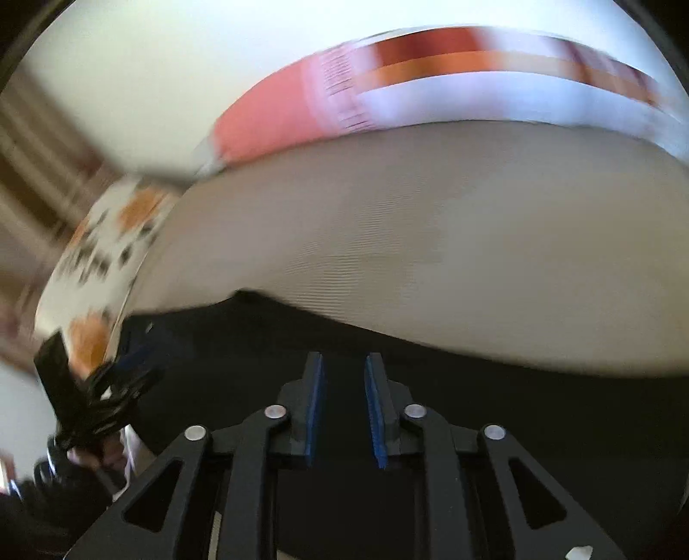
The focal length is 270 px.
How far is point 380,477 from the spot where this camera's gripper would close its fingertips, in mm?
108

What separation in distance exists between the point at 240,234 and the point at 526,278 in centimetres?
38.3

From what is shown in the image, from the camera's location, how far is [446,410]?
16.8 centimetres

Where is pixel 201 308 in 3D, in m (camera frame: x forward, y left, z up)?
(0.329, 0.194, -0.021)

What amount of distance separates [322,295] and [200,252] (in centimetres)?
29.8

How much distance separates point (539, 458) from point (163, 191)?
38.73 inches

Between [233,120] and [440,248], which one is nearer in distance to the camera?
[440,248]

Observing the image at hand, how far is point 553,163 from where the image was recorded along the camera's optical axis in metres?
0.214

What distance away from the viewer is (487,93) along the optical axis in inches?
8.76

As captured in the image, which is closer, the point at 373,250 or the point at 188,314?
the point at 373,250

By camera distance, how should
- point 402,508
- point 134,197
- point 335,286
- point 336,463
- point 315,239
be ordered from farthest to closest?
point 134,197 → point 315,239 → point 335,286 → point 336,463 → point 402,508

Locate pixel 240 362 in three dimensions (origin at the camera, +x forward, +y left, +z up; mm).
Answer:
(255, 106, -72)

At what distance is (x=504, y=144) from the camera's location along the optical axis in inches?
10.11

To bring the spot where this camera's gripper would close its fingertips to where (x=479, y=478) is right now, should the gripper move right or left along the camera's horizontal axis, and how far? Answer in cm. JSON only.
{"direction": "right", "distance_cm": 3.9}

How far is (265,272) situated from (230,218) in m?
0.189

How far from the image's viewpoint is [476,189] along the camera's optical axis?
246 mm

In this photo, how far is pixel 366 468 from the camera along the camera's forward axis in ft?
0.551

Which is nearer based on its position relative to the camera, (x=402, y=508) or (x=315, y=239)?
(x=402, y=508)

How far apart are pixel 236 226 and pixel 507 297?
39.8 centimetres

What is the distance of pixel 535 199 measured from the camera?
21.0 cm

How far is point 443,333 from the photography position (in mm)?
199

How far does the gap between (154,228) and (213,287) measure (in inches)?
17.77

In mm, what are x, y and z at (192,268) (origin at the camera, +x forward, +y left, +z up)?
(417, 266, 44)

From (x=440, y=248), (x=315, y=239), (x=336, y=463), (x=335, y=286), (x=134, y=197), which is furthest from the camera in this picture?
(x=134, y=197)

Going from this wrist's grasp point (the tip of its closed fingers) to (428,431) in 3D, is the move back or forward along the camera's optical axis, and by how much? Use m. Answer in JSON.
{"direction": "back", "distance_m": 0.062}

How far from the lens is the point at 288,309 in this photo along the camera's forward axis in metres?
0.269

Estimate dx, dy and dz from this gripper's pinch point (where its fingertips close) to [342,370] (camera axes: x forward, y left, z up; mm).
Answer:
(85, 1, -27)
